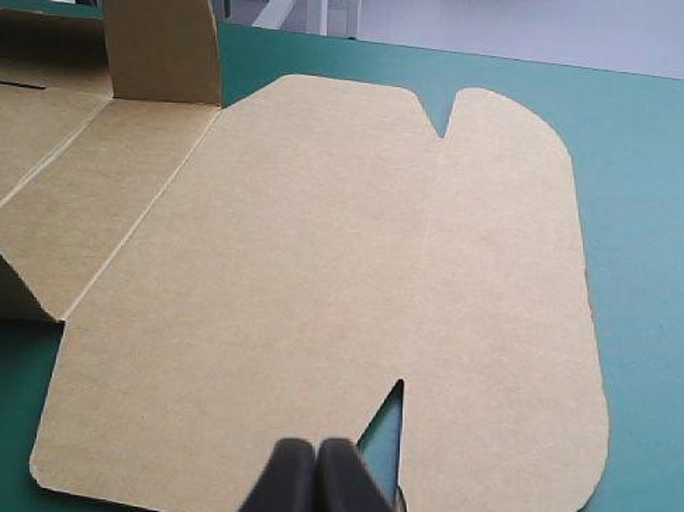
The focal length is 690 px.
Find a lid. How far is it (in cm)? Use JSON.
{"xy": [323, 253], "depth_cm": 43.3}
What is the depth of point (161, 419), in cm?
32.7
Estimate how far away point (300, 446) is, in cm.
11.3
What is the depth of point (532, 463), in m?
0.318
